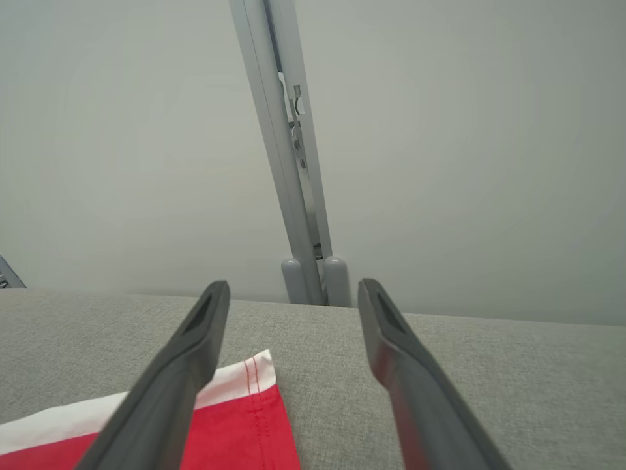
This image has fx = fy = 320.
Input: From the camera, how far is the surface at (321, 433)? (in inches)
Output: Approx. 6.2 in
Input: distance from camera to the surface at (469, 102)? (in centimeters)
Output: Approx. 38.4 cm
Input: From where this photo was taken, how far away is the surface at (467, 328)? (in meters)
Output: Approx. 0.219 m
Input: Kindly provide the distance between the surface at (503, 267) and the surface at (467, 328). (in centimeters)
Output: Approx. 30.3 cm
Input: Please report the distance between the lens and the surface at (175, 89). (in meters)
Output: Approx. 0.470 m
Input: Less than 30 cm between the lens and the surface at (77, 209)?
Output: No
